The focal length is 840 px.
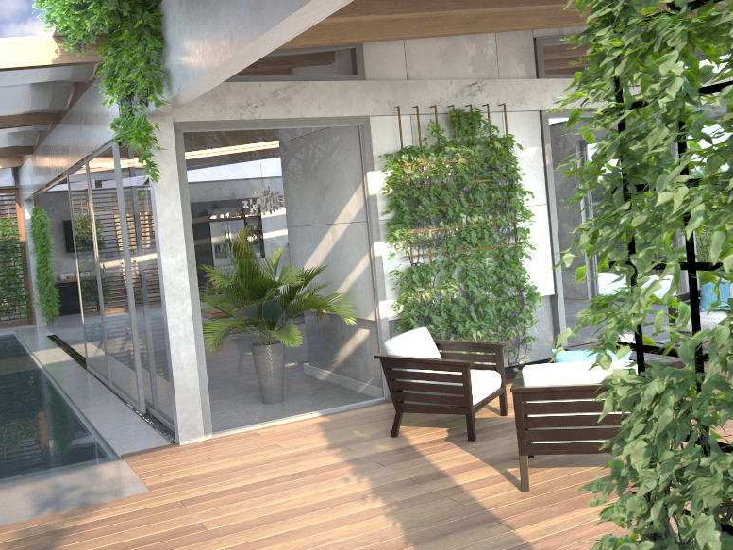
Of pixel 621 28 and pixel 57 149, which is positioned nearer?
pixel 621 28

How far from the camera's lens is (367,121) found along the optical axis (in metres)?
7.66

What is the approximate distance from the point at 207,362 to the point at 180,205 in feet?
4.40

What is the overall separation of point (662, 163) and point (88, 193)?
29.5 feet

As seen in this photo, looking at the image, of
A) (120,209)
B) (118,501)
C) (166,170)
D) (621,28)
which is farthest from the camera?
(120,209)

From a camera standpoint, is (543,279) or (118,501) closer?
(118,501)

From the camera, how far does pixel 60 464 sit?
23.2 ft

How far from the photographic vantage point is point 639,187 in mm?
2189

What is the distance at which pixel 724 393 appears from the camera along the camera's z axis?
6.41 ft

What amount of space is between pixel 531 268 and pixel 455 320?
124 centimetres

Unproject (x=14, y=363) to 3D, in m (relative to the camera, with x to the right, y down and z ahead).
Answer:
(-5.54, 1.39, 13.33)

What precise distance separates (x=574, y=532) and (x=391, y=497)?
1.23m

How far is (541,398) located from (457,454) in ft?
3.88

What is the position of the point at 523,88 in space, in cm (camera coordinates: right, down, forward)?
(159, -190, 841)

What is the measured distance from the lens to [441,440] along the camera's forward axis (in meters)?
6.37

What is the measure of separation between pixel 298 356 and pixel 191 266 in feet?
4.12

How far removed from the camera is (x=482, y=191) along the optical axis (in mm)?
8023

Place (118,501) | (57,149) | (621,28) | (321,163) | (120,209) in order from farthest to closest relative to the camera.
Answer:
(57,149) → (120,209) → (321,163) → (118,501) → (621,28)

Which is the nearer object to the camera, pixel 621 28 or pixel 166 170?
pixel 621 28

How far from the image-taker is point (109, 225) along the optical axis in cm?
889

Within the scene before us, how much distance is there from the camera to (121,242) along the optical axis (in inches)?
331

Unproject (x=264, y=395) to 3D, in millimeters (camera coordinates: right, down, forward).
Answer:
(-884, 1046, 7326)

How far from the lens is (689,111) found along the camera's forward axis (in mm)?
1970
